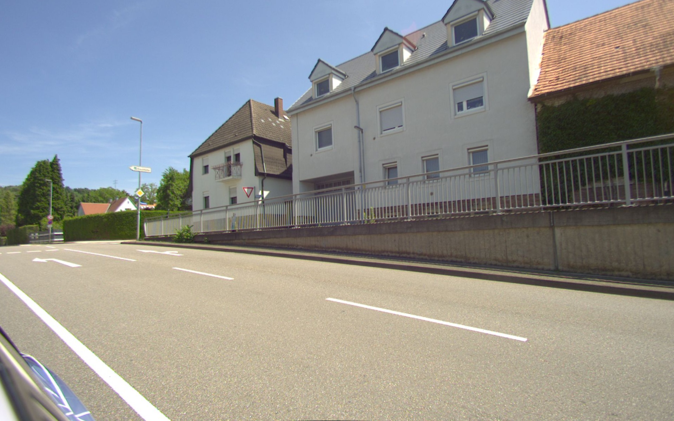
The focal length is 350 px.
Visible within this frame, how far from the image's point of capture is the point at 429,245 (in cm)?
974

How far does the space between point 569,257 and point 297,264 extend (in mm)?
6824

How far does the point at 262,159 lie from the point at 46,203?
175ft

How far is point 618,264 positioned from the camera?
23.1 ft

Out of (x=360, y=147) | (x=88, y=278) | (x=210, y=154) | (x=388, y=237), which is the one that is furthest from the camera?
(x=210, y=154)

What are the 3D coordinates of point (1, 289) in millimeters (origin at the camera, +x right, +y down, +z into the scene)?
(-6868, 1629, 7286)

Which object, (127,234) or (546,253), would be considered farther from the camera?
(127,234)

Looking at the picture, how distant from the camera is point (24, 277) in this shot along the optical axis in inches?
351

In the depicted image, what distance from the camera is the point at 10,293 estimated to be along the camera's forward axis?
685 cm

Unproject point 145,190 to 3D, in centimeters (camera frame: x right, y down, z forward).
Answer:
(-1267, -123, 2378)

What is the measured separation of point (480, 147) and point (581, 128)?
3651mm

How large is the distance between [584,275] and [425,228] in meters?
3.73

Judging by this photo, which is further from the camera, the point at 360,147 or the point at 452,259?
the point at 360,147

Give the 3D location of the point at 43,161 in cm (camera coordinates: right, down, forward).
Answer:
(-4840, -778, 5877)

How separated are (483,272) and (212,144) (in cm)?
2540

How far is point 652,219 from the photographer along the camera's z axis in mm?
6666

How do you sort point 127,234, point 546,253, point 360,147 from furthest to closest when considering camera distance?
1. point 127,234
2. point 360,147
3. point 546,253

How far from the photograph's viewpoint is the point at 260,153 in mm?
24910

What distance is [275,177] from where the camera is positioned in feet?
83.6

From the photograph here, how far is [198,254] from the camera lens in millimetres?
13768

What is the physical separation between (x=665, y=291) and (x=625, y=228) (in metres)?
1.56

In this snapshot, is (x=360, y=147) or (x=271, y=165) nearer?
(x=360, y=147)

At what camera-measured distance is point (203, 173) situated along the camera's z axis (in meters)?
29.3
